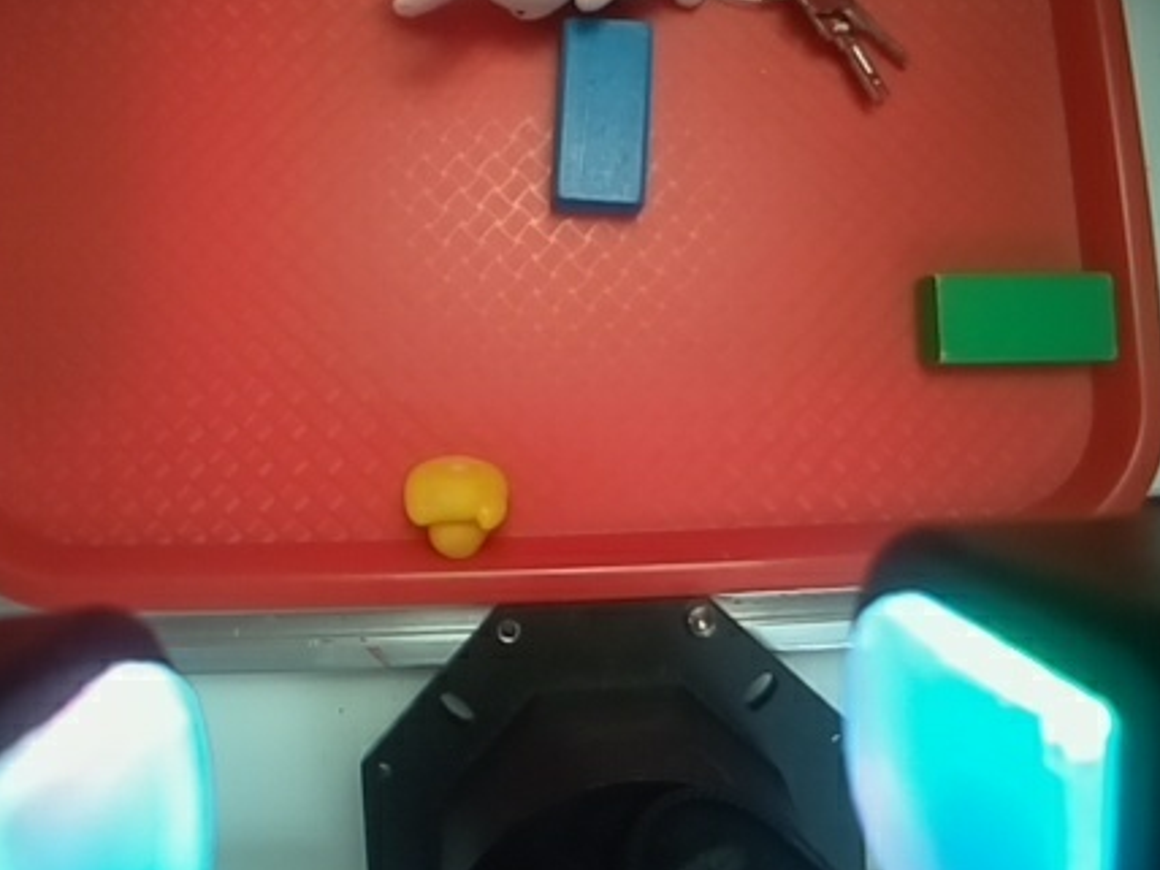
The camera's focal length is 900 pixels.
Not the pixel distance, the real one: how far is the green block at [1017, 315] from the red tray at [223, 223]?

26.2 cm.

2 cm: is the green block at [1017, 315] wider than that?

Yes.

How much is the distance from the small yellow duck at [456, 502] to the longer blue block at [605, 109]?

13.3 cm.

